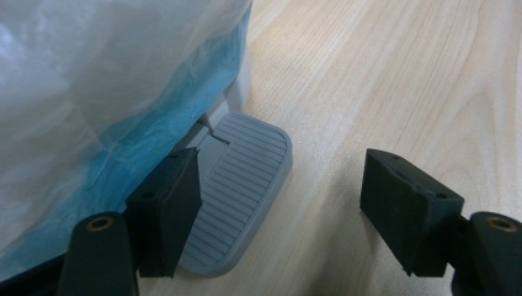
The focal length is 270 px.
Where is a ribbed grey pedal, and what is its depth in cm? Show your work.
Pixel: (245, 152)
Opposite edges: (185, 268), (258, 121)
Apparent size = √((258 - 185)² + (268 - 121)²) = 164 px
Physical size ≈ 6.9 cm
Depth = focal length × physical size / apparent size = 270 × 6.9 / 164 = 11.4 cm
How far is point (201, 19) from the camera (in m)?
0.064
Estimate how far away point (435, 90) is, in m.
0.138
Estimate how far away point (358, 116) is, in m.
0.135
